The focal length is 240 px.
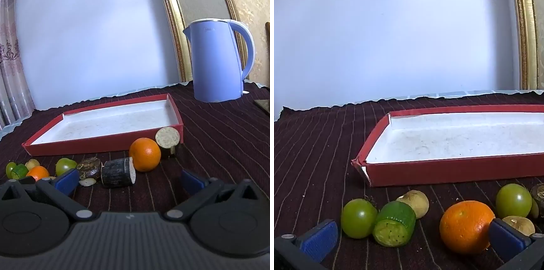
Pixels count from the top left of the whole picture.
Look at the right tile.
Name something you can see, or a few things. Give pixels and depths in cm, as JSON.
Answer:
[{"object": "dark striped cloth", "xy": [274, 175], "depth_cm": 31.3}]

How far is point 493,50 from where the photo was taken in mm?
870

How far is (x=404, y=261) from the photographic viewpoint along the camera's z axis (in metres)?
0.156

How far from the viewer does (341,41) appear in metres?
0.958

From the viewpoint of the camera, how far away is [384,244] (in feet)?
0.560

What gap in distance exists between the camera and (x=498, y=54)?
871 mm

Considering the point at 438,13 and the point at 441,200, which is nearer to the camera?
the point at 441,200

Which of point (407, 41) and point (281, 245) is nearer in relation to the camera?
point (281, 245)

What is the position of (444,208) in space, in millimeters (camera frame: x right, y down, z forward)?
(33, 68, 211)

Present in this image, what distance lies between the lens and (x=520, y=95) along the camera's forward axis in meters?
0.610

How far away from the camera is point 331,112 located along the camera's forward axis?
64.2 centimetres

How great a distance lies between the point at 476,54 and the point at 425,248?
0.875 m

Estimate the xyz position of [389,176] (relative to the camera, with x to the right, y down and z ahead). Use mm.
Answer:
(-21, 44, 247)

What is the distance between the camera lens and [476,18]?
2.739 feet

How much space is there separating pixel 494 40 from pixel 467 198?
2.717 ft

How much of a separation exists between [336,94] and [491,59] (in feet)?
2.270

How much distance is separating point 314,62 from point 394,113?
0.788 metres

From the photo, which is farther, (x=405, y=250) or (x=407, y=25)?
(x=407, y=25)
